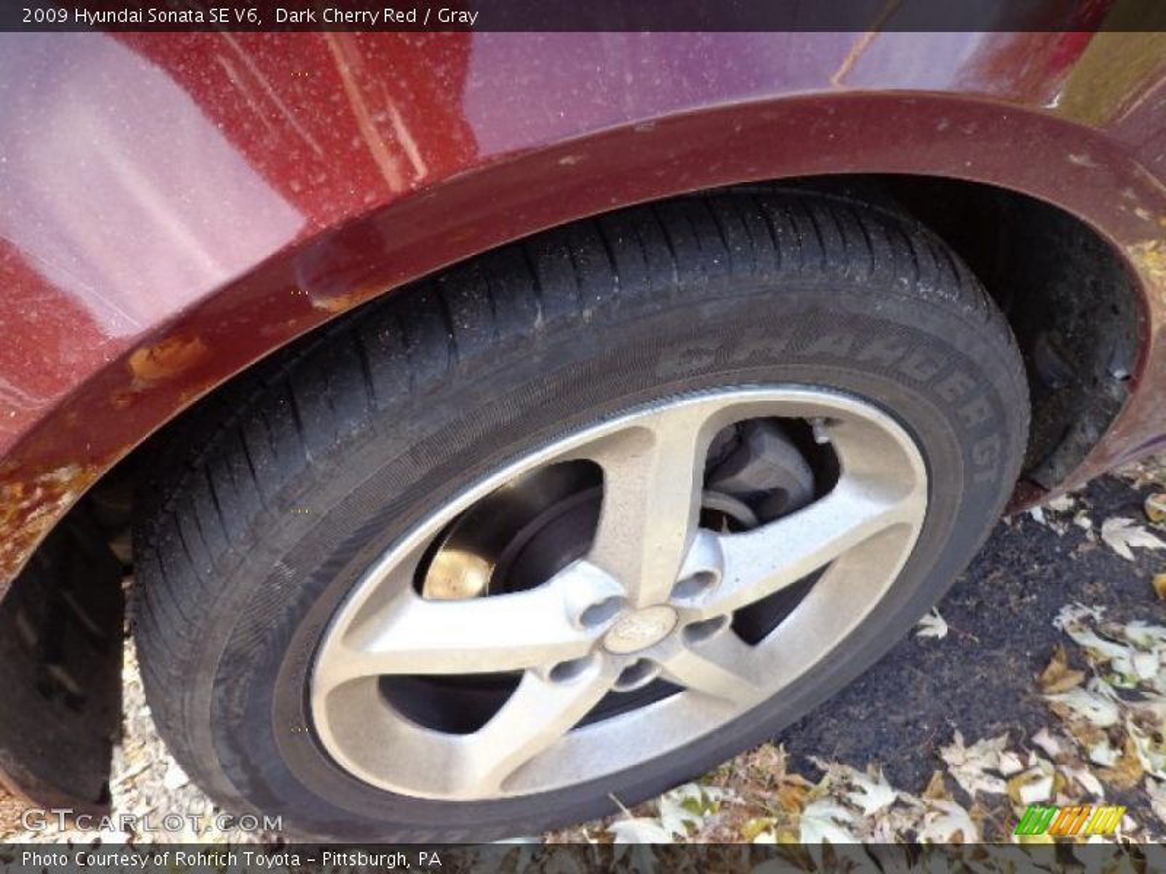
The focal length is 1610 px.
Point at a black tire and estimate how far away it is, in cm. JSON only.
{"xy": [507, 395], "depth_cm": 99.7}
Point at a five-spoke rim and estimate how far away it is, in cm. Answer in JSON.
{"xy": [621, 605], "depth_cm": 120.6}
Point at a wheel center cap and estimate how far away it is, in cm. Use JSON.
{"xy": [640, 630], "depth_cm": 123.6}
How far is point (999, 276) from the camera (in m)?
1.343
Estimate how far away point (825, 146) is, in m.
0.949
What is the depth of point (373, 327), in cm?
99.0
